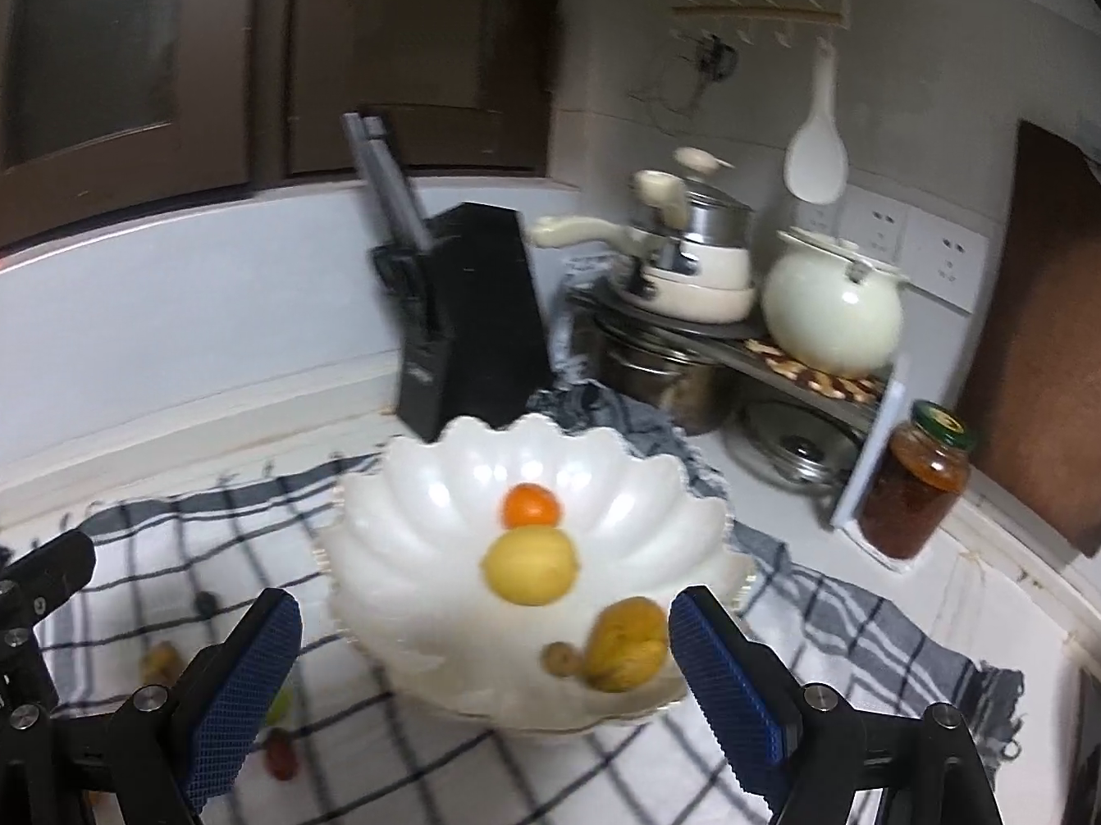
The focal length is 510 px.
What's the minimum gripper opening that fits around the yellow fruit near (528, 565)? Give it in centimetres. 6.5 centimetres
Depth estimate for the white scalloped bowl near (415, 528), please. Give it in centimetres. 38.7 centimetres
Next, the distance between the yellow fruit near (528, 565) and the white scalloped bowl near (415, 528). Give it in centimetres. 10.7 centimetres
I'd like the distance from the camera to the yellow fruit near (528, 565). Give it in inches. 12.6 inches
